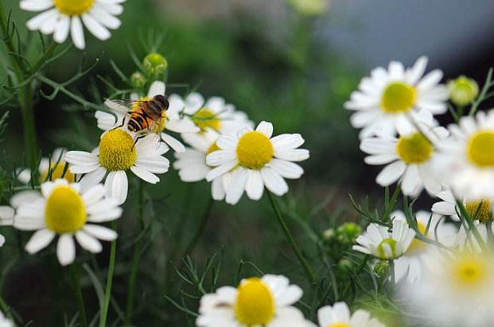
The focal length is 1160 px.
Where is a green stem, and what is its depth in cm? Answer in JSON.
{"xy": [293, 242], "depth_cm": 23.6}
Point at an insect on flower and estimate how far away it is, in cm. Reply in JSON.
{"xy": [145, 115], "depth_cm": 24.4}
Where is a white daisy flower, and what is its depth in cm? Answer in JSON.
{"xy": [68, 219], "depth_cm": 21.3}
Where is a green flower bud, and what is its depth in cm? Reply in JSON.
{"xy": [463, 91], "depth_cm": 27.0}
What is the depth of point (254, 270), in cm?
29.6
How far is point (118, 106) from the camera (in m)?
0.25
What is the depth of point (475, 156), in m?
0.21
